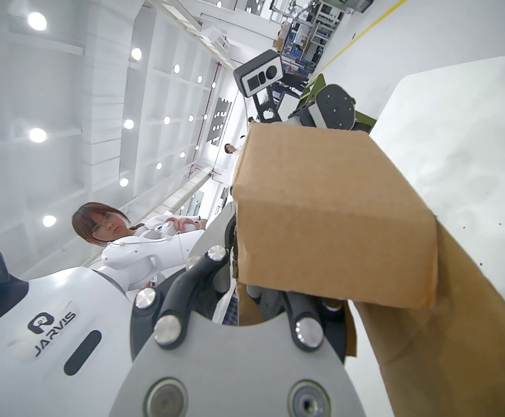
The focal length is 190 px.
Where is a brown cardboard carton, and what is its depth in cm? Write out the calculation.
Position in the image: (330, 220)
Endpoints: (237, 204), (435, 225)
Size in the image = sqrt((435 - 237)^2 + (225 - 204)^2) = 199 px
Actual size ≈ 6.9 cm
Depth = focal length * actual size / size in the image = 190 * 6.9 / 199 = 6.6 cm
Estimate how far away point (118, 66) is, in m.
3.284
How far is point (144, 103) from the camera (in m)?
4.079
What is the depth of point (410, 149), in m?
0.348
